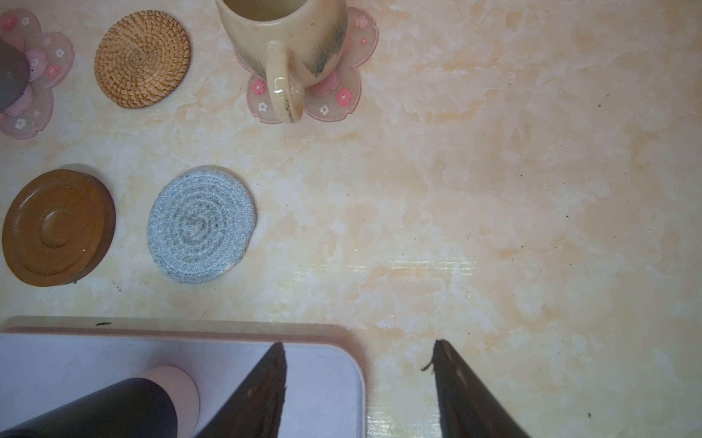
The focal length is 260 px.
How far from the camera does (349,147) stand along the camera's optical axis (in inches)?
10.07

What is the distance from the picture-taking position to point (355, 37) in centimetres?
26.7

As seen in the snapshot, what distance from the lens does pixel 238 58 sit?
0.906 ft

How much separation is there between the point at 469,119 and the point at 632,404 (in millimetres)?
263

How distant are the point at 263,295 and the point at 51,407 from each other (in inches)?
8.61

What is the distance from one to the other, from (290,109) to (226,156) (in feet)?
0.359

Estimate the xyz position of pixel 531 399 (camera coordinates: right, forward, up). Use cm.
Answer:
(15.2, 21.9, -14.2)

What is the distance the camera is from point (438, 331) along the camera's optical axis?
0.231 metres

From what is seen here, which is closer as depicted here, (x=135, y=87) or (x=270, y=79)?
(x=270, y=79)

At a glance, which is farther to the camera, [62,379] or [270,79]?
[62,379]

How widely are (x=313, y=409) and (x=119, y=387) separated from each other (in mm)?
147

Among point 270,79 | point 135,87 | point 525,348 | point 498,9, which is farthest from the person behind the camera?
point 135,87

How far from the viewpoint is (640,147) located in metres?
0.227

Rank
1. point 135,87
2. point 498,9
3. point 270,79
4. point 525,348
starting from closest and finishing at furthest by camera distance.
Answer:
point 270,79 < point 525,348 < point 498,9 < point 135,87

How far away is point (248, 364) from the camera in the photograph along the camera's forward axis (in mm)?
242

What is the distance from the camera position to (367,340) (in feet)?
0.776

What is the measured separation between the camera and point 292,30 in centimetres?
18.2

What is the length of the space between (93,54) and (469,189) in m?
0.434

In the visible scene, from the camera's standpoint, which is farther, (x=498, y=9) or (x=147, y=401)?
(x=498, y=9)

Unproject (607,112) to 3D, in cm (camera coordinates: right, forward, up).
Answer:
(24.2, 23.3, 9.4)

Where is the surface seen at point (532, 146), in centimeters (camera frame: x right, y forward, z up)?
(17.2, 23.7, 6.4)

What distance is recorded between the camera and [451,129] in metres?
0.247

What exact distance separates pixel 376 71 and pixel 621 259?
0.277m
